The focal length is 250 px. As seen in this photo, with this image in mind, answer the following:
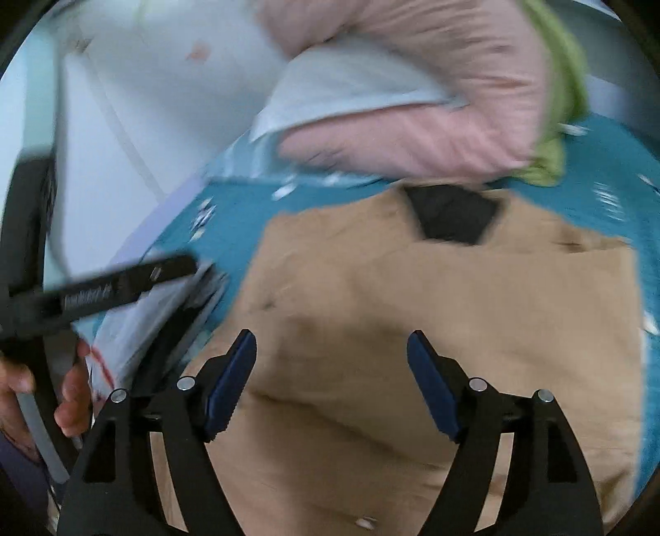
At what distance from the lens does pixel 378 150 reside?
37.9cm

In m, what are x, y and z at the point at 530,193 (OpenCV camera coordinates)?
(0.285, -0.108, 0.264)

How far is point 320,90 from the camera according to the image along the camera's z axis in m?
0.366

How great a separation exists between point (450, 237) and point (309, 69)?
40.1cm

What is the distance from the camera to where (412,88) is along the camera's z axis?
299 millimetres

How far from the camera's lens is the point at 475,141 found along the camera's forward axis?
0.272m

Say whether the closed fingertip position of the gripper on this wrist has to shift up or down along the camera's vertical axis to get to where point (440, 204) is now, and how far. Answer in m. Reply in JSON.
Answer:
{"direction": "up", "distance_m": 0.112}

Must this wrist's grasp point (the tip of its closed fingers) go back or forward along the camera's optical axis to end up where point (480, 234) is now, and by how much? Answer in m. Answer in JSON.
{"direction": "forward", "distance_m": 0.101}

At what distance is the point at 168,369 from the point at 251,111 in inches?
30.64

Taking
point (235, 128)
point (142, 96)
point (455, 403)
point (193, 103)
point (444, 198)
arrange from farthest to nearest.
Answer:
point (235, 128) → point (193, 103) → point (142, 96) → point (444, 198) → point (455, 403)

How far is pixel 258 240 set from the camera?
399mm

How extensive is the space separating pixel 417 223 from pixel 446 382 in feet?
0.713

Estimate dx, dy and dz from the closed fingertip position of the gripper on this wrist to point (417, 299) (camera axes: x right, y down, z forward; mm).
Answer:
(74, -11, 77)

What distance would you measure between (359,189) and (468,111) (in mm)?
215

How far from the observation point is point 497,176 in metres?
0.295

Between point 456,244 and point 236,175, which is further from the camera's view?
point 236,175

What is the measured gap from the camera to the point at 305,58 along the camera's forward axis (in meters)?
0.383

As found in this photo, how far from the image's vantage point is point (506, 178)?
0.980 feet

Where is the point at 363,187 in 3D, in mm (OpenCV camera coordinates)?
(56, -134, 397)

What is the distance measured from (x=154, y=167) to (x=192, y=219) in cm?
19.8

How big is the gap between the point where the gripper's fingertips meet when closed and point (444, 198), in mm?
228

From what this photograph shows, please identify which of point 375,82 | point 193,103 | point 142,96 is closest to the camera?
point 375,82

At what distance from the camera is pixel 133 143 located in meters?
0.438

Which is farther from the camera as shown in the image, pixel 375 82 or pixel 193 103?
pixel 193 103

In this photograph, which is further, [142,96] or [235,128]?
[235,128]

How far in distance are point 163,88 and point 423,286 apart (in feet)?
2.501

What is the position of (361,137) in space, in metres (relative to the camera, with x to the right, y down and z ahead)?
(0.054, -0.218, 0.379)
